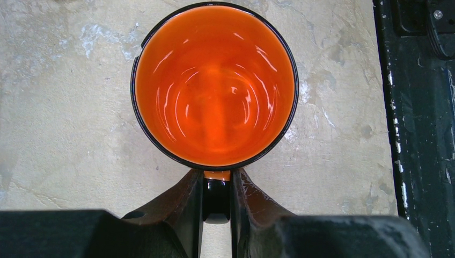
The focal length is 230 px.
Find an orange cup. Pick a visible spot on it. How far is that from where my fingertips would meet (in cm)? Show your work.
Where the fingertips would meet: at (218, 170), depth: about 14.8 cm
Orange cup: at (215, 80), depth: about 15.5 cm
Forward = object depth - fingertip depth = 15.5 - 14.8 = 0.7 cm
Right of the fingertips: about -0.3 cm
Down from the fingertips: about -5.9 cm
Distance = sqrt(forward^2 + right^2 + down^2) = sqrt(0.7^2 + (-0.3)^2 + (-5.9)^2) = 5.9 cm
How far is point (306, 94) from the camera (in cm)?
22.4
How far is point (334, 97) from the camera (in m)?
0.23
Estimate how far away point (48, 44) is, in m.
0.20
